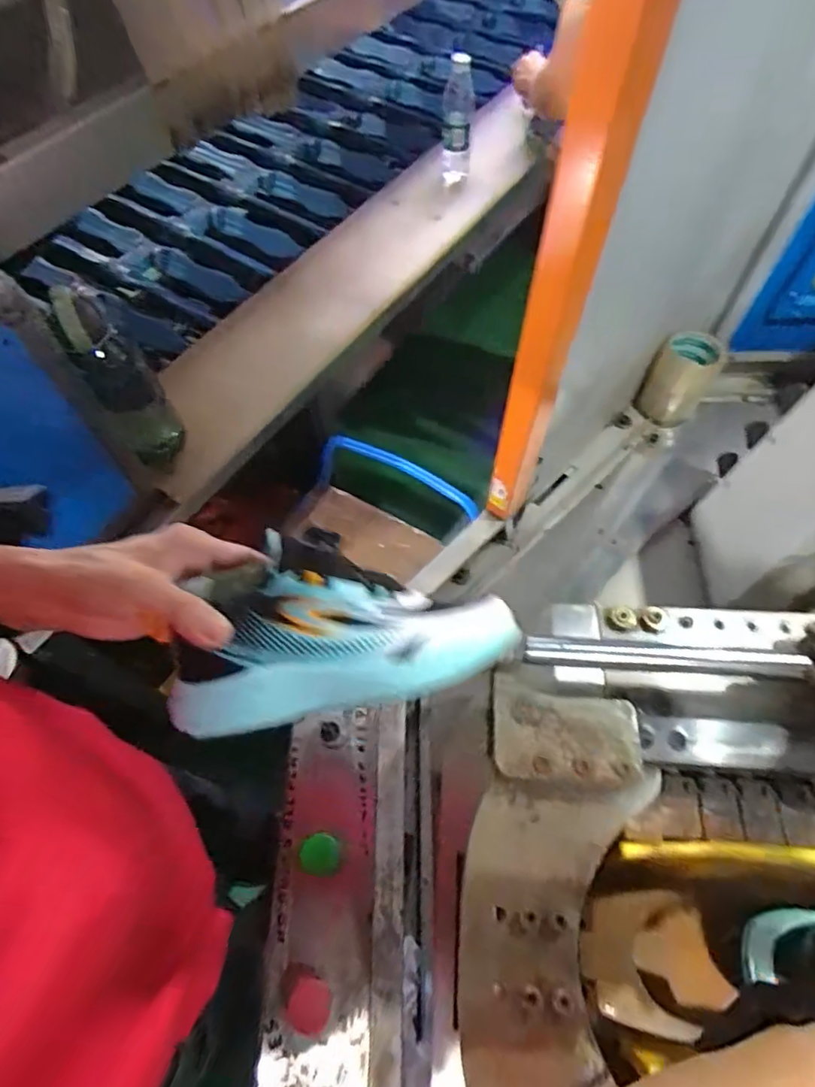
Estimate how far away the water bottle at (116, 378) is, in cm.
81.7
